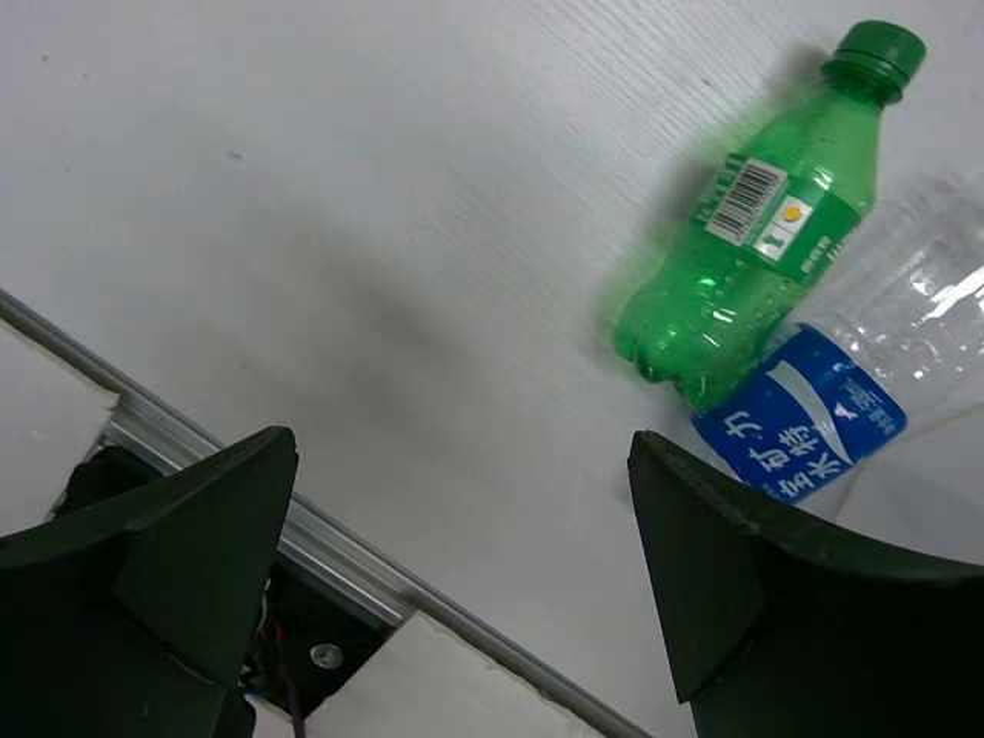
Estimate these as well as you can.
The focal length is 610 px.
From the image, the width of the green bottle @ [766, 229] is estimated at 55 mm.
